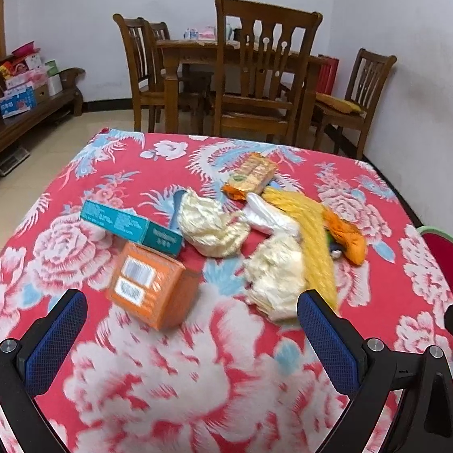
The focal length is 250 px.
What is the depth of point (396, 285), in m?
0.191
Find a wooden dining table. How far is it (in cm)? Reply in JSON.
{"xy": [192, 53], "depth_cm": 98.6}
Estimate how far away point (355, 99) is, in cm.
137.3
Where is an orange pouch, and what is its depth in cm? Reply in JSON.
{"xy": [348, 232], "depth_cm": 22.8}
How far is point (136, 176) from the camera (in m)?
0.335
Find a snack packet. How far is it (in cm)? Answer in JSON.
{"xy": [251, 175], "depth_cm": 29.8}
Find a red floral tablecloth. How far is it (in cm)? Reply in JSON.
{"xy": [160, 379], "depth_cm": 14.8}
